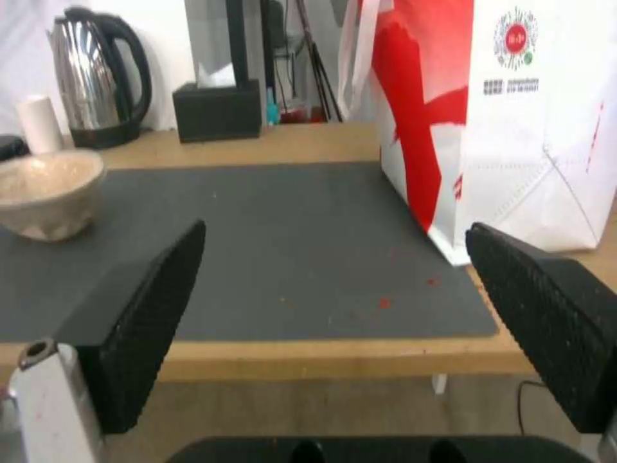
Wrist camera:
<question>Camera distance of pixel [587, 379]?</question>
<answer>Pixel [587, 379] sits about 7.2 centimeters away.</answer>
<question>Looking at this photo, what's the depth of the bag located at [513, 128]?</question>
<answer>33.6 centimeters or so.</answer>
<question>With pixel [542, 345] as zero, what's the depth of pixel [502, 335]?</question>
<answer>21.7 centimeters.</answer>
